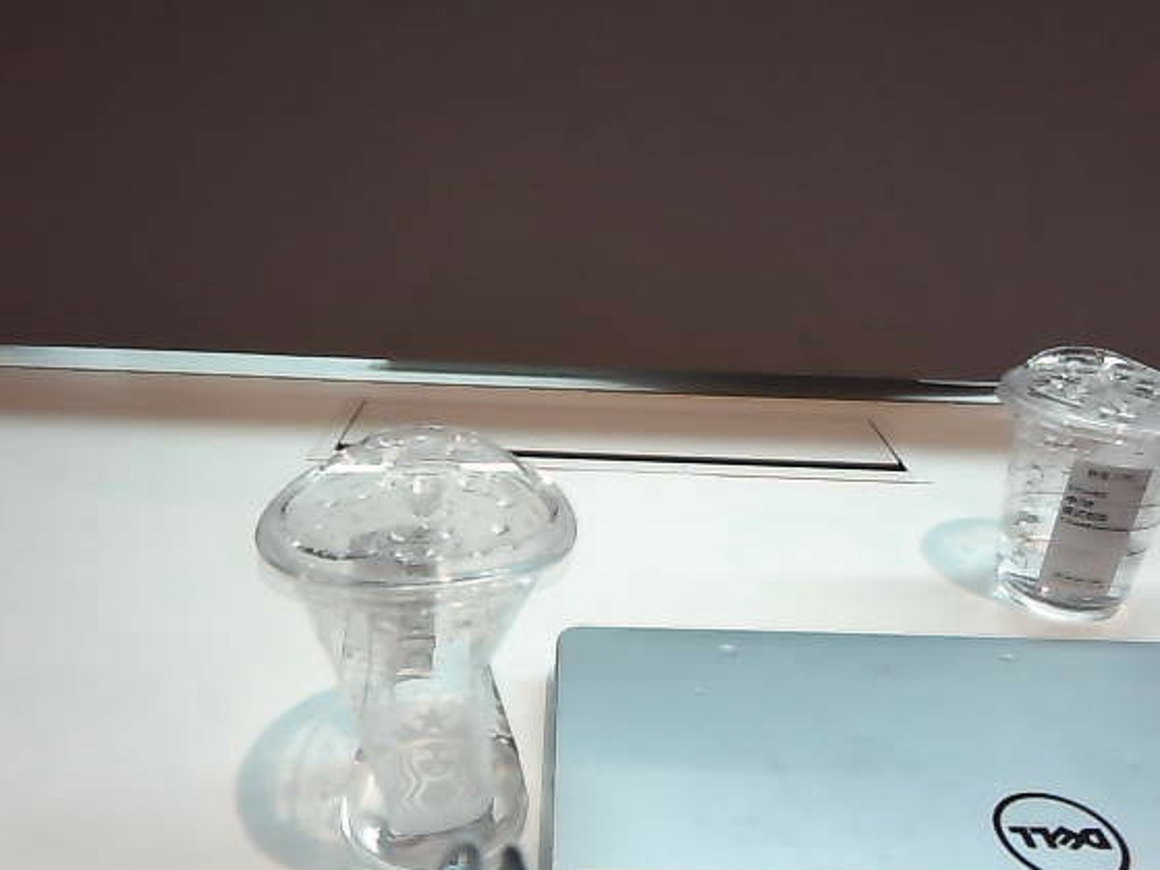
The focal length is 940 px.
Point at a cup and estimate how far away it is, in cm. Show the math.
Pixel: (1109, 426)
Opposite edges: (1002, 590), (1138, 364)
Apparent size = √((1138 − 1002)² + (590 − 364)²) = 264 px
Physical size ≈ 12.5 cm
Depth = focal length × physical size / apparent size = 940 × 12.5 / 264 = 44.5 cm
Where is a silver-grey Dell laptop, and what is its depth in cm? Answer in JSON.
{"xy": [1026, 790], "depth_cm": 32.2}
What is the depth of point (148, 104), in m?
0.644
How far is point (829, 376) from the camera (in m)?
0.733
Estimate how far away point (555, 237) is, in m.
0.683
